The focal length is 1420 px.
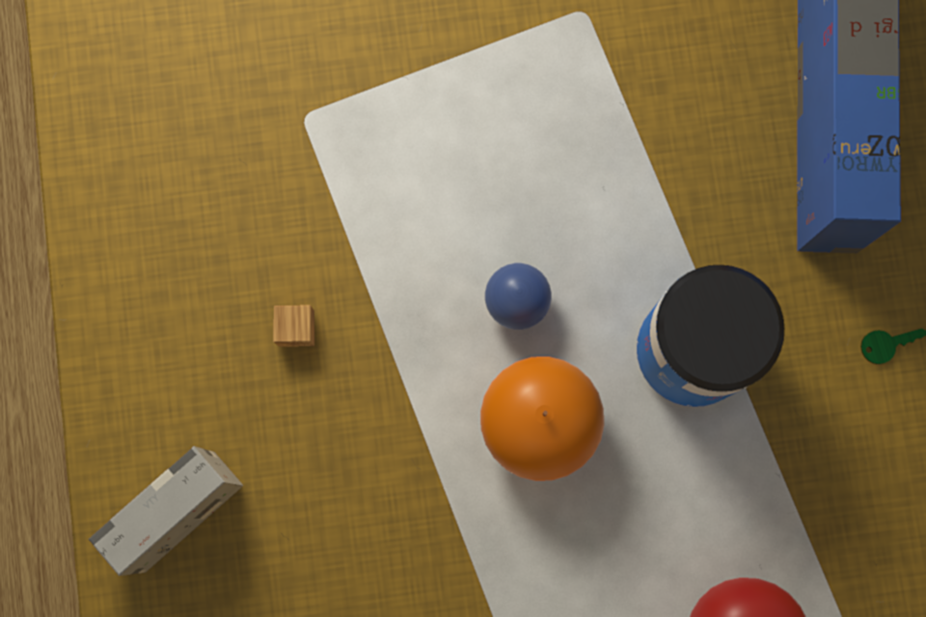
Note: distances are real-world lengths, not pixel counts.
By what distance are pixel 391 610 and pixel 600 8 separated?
42.2cm

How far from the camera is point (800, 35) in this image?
0.945m

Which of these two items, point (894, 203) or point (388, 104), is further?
point (388, 104)

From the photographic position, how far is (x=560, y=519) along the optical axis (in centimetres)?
90.5

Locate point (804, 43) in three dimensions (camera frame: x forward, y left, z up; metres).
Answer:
(0.929, -0.224, 0.173)

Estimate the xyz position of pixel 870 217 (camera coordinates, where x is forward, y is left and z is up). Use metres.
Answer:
(0.833, -0.239, 0.053)

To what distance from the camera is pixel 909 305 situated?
36.40 inches

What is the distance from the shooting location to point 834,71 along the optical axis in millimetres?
847

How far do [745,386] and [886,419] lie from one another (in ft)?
0.507

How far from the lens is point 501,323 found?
0.900 metres

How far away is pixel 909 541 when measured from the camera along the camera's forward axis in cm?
90.1

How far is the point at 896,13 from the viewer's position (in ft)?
2.795

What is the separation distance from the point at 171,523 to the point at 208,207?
0.716 feet

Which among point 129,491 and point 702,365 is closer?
point 702,365

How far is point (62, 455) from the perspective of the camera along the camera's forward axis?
157.4 cm

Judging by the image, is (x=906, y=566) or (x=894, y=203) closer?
(x=894, y=203)

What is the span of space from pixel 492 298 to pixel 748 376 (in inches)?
6.81

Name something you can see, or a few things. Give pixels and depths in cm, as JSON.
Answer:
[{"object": "box", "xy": [165, 512], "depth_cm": 84.1}, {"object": "key", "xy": [886, 344], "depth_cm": 91.8}]
